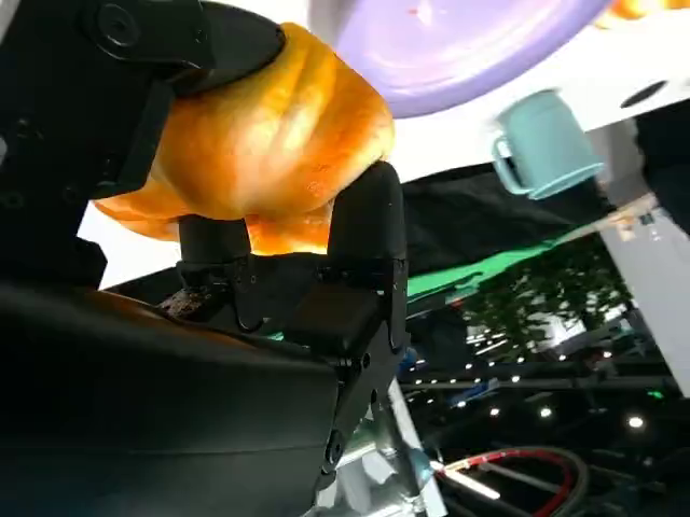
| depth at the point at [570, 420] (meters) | 4.76 |
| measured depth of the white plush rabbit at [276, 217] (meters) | can't see any white plush rabbit |
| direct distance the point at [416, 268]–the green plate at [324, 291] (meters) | no green plate in view |
